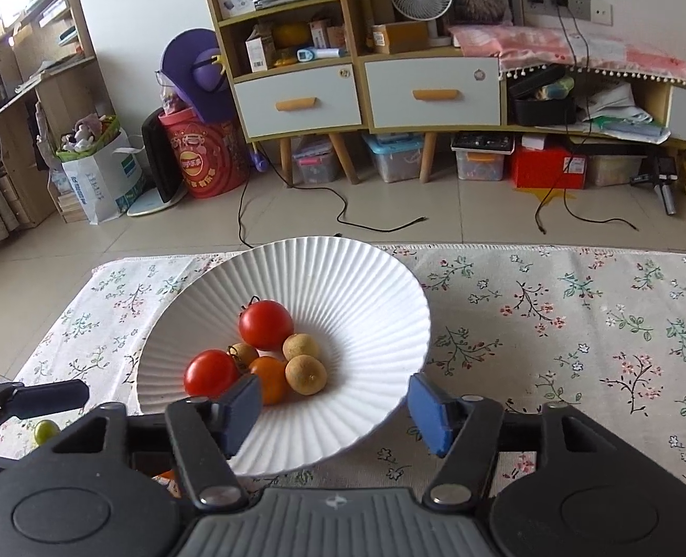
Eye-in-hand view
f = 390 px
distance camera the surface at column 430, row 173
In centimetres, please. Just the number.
115.6

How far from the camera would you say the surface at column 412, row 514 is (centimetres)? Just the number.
5.0

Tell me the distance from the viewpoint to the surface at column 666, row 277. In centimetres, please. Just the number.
27.9

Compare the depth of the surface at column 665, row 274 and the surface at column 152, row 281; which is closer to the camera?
surface at column 665, row 274

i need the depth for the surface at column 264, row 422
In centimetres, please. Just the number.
23.1

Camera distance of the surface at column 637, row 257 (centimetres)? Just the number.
30.6

